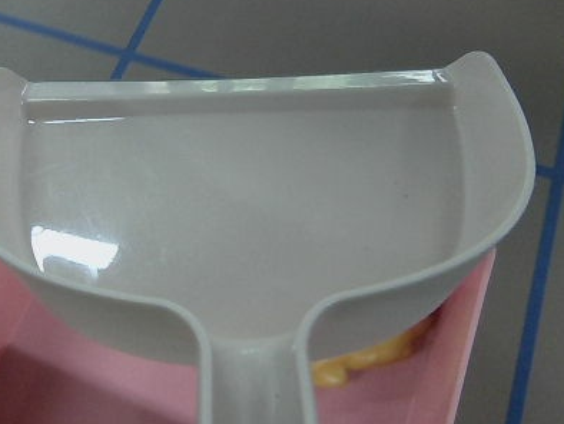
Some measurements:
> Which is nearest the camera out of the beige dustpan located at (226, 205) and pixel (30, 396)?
the beige dustpan located at (226, 205)
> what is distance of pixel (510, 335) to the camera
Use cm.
51.9 centimeters
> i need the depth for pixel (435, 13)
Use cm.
63.7 centimeters
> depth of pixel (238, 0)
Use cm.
64.6 centimeters
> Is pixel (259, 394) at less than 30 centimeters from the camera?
yes
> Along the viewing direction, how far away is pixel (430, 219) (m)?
0.280 meters
